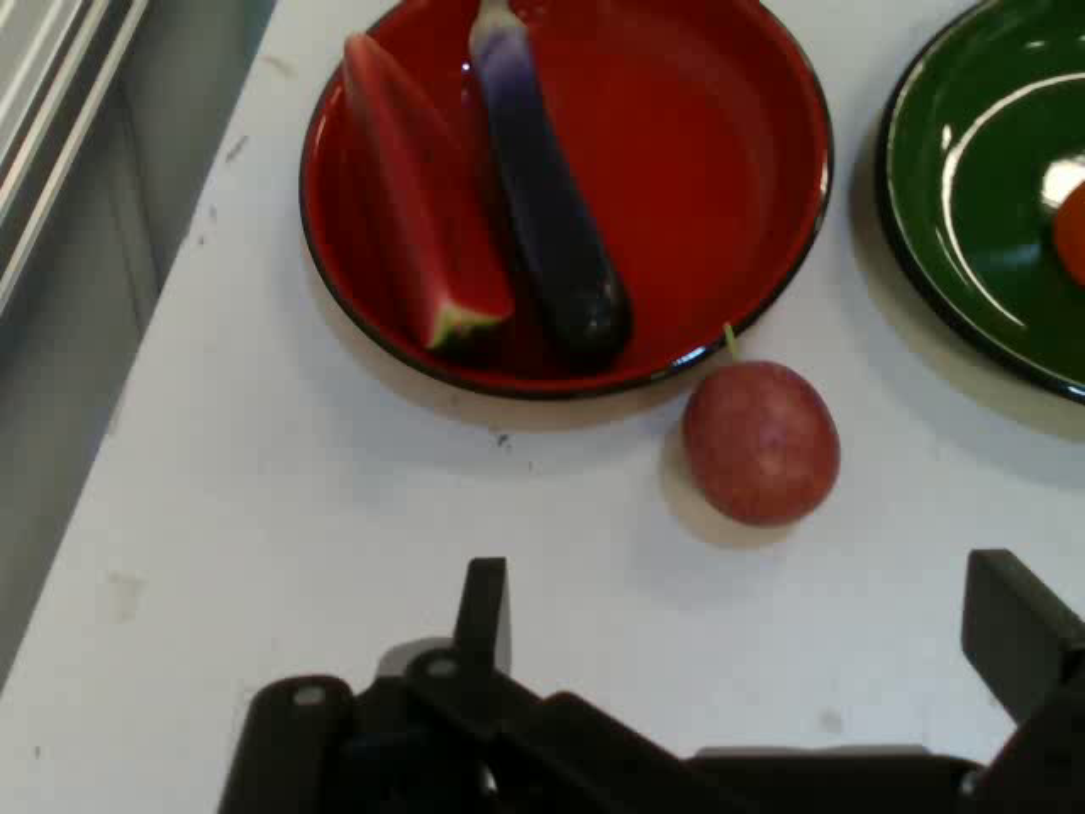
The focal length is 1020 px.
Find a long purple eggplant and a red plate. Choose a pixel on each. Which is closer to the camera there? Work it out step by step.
Long purple eggplant: at (578, 287), depth: about 43.9 cm
Red plate: at (687, 102), depth: about 51.5 cm
Depths: 43.9 < 51.5
Answer: long purple eggplant
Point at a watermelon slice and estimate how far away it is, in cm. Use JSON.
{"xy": [450, 284], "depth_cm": 40.2}
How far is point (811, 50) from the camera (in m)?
0.521
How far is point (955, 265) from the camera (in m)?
0.454
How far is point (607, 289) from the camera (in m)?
0.440
